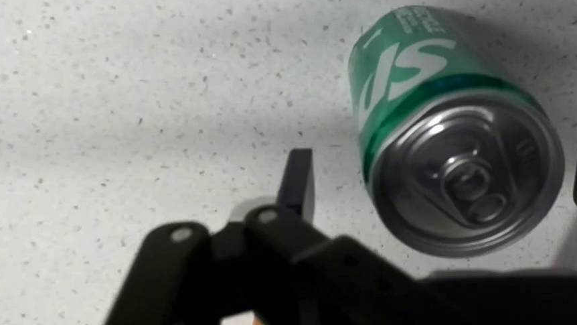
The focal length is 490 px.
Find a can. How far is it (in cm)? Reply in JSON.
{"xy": [463, 165], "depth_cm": 13.1}
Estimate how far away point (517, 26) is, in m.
0.226
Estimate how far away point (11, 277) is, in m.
0.273
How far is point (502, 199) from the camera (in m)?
0.136
